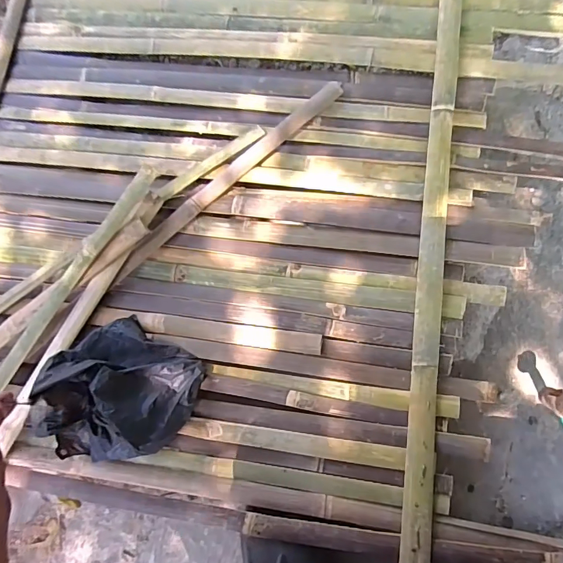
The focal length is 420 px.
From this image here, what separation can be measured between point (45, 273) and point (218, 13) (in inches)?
21.24

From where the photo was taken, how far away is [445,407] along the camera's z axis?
0.55 m

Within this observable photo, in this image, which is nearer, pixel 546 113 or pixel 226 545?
pixel 226 545

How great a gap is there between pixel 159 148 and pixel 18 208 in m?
0.27

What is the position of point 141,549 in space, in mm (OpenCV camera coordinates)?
(-220, 432, 664)

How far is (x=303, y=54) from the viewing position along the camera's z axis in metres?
0.75

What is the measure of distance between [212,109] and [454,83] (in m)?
0.39

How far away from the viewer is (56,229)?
76.5cm

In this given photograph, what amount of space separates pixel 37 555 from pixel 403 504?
0.63 m

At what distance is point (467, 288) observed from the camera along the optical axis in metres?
0.59

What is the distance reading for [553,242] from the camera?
0.68 m

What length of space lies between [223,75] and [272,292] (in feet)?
1.33

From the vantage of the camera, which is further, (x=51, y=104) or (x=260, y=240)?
(x=51, y=104)

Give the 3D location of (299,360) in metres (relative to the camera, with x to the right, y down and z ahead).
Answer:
(0.031, 0.120, 0.612)

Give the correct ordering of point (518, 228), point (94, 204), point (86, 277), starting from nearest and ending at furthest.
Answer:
1. point (518, 228)
2. point (86, 277)
3. point (94, 204)

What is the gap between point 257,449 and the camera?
0.60 metres

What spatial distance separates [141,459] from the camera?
641mm

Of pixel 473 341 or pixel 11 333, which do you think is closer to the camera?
pixel 473 341

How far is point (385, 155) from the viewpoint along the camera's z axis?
0.67 meters

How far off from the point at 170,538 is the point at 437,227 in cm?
63.6

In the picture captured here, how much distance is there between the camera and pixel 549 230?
0.69 meters

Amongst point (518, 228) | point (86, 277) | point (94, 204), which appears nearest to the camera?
point (518, 228)

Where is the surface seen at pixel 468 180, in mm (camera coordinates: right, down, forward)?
(290, -153, 633)
